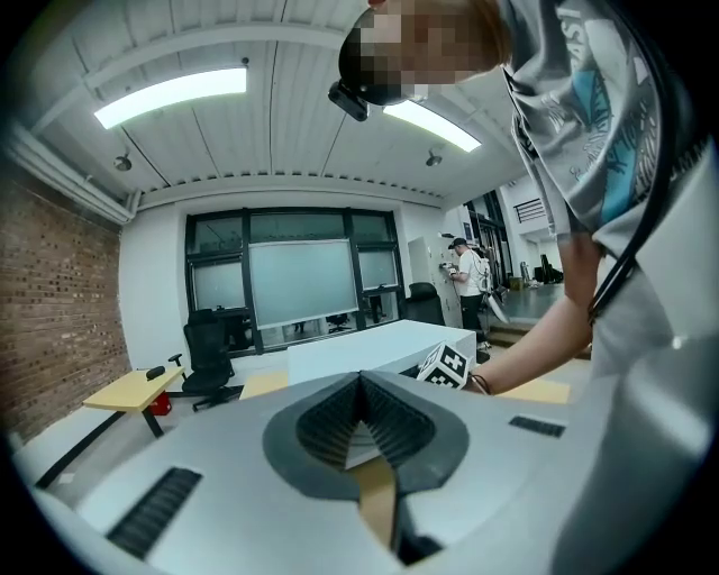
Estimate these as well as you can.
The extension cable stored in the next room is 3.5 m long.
Work out how far the point at (263, 182) is from the office chair seen at (208, 343).

7.8 feet

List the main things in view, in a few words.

People, desks, office chairs, windows, brick wall, ceiling lights, patterned cube

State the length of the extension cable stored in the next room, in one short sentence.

The extension cable is 3.5 m long.

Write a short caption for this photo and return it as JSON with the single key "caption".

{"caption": "A fisheye view of a gripper in a bright office, with one person leaning in close and another standing in the background"}

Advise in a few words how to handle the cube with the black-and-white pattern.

Hold by the edges; keep its markers uncovered.

